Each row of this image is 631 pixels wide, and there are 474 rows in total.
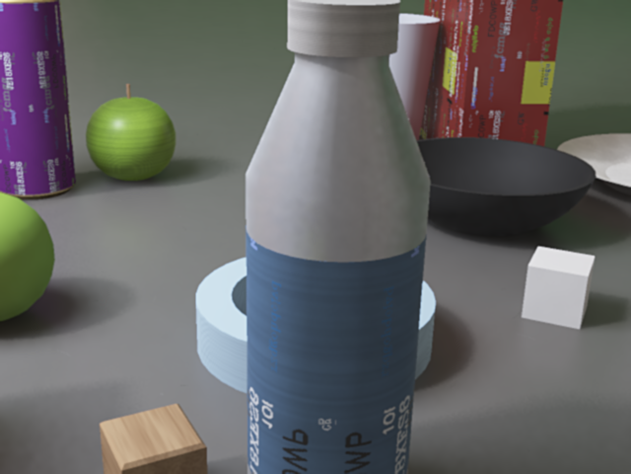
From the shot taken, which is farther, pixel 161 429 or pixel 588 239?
pixel 588 239

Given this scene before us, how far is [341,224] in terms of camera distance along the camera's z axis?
212mm

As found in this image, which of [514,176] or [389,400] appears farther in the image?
[514,176]

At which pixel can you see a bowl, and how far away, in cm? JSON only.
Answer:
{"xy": [500, 176], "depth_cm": 57.2}

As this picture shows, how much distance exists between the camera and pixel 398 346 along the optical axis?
0.233m

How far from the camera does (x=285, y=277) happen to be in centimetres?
22.2

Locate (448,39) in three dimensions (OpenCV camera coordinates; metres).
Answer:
(0.105, -0.156, 0.641)

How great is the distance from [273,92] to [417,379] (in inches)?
24.46

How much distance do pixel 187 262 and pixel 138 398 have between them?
0.460 feet

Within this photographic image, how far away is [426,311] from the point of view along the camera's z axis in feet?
1.153

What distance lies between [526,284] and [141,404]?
192mm

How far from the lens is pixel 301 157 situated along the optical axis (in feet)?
0.698

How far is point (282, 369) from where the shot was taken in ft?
0.763

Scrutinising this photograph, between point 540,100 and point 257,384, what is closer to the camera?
point 257,384

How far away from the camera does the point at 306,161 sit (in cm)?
21.2

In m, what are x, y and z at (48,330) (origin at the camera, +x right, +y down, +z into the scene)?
(-0.124, 0.043, 0.378)

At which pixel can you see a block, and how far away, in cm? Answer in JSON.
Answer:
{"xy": [557, 286], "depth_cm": 39.0}

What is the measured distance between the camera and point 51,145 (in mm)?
540

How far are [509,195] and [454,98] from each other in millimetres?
185
